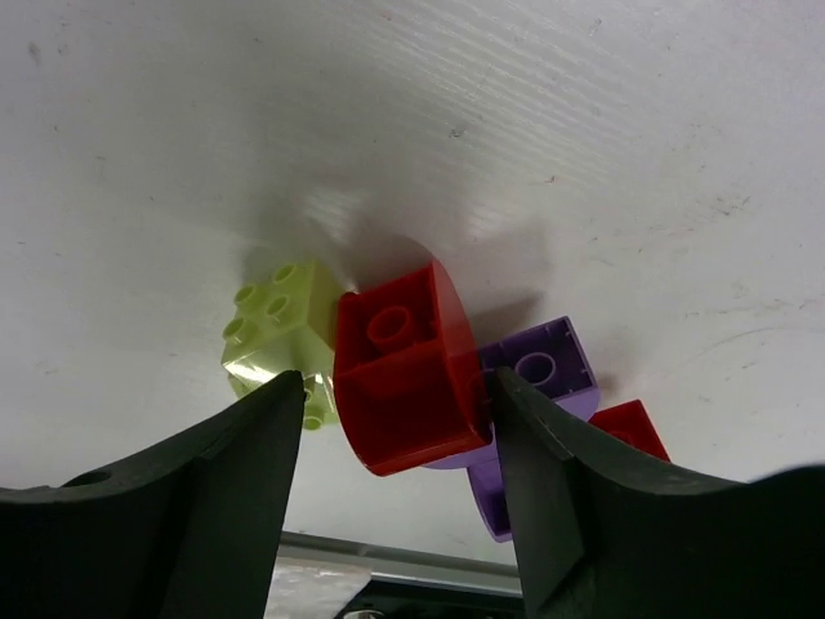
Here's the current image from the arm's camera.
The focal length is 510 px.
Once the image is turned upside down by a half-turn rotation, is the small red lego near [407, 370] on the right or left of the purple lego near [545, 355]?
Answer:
right
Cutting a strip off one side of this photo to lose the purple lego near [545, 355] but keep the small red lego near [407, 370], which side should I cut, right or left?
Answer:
right
